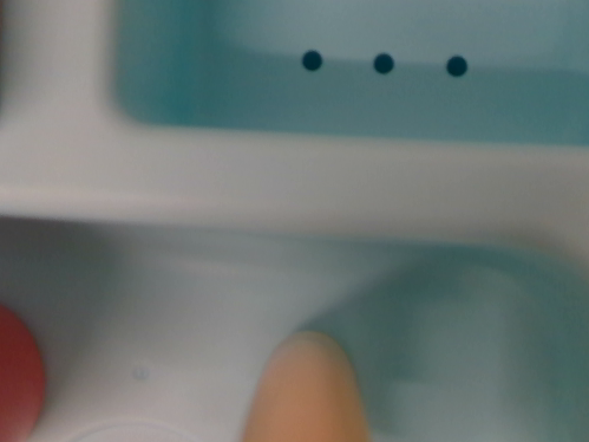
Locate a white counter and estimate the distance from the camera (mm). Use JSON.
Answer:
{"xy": [164, 189], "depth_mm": 123}

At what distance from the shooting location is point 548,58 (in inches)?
6.19

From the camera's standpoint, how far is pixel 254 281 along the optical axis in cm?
18.6

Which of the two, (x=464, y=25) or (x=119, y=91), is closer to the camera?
(x=119, y=91)

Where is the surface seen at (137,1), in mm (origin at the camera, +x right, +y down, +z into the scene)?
(-28, -39, 131)

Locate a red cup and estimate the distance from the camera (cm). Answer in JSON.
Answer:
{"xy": [5, 384], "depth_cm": 16.0}

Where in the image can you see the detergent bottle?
(307, 426)

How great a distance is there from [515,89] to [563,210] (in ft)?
0.16

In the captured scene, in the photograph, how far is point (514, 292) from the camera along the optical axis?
177 mm

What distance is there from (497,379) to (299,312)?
53 mm

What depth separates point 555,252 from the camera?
0.12m

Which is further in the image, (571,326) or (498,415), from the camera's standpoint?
(498,415)

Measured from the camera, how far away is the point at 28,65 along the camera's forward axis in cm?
12.3

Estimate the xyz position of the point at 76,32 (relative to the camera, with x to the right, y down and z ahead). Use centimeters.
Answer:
(-3.6, -3.1, 12.3)

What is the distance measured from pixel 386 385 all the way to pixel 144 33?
0.344 feet

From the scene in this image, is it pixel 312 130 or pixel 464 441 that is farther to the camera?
pixel 464 441

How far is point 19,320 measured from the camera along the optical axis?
7.36 inches

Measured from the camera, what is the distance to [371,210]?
12.1 centimetres

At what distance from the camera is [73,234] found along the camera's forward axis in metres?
0.19

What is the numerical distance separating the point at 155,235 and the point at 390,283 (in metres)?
0.06
